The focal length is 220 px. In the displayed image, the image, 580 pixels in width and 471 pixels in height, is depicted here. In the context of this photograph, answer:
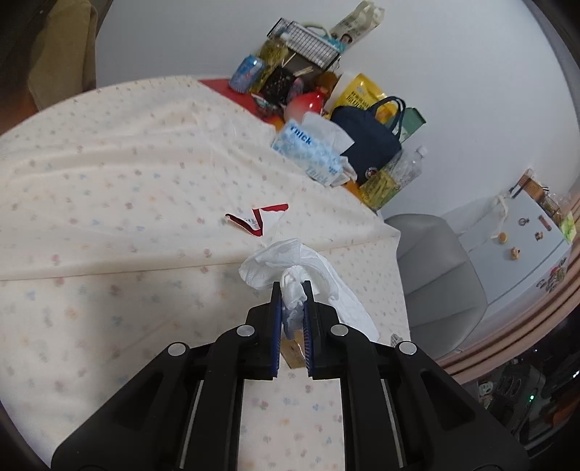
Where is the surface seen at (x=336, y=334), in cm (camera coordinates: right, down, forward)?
(1.7, 3.8, 7.5)

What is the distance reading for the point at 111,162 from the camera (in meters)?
0.161

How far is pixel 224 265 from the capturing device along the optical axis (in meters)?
0.195

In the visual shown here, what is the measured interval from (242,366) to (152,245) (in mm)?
126

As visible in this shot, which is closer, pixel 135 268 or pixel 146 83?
pixel 135 268

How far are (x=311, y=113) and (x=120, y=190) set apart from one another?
34.9 cm

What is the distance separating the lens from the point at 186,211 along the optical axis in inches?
7.83

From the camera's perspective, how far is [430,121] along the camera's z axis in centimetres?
75.5

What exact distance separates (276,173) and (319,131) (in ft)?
0.479

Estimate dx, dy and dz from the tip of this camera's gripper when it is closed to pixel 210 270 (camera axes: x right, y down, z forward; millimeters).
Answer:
(-68, -2, 51)

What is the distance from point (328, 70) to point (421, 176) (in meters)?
0.650

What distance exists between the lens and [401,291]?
0.411 meters

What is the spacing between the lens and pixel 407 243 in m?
0.648

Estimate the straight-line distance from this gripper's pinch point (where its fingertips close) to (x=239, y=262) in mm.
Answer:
89

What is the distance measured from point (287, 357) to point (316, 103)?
592 mm

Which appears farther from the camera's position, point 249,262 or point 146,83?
point 146,83

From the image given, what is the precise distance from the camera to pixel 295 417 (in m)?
0.139

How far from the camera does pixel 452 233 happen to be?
0.619 meters

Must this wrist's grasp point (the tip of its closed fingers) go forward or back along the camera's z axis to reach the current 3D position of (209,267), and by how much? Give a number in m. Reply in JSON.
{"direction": "forward", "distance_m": 0.052}

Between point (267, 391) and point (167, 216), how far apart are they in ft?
0.567

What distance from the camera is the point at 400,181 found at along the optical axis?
1.752 feet

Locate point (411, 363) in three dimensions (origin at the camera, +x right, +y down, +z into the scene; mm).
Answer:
(39, 42, 54)

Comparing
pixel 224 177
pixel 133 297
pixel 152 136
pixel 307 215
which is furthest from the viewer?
pixel 307 215

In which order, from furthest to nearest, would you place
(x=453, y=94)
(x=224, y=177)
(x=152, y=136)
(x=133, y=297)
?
(x=453, y=94) → (x=224, y=177) → (x=152, y=136) → (x=133, y=297)

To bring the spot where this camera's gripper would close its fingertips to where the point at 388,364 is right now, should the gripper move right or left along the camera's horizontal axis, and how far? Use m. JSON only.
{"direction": "right", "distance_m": 0.035}

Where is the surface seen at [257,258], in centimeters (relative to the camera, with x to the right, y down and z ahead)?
(-2.2, 1.8, 14.8)

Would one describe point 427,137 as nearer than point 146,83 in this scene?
No
